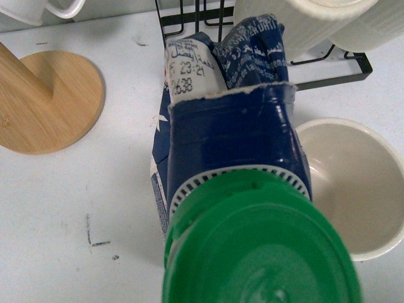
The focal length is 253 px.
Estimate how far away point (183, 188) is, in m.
0.069
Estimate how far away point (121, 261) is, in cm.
22.0
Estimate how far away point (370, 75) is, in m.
0.289
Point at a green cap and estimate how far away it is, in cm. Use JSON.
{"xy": [258, 247], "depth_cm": 5.8}
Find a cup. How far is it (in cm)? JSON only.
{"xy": [353, 183], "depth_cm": 20.8}
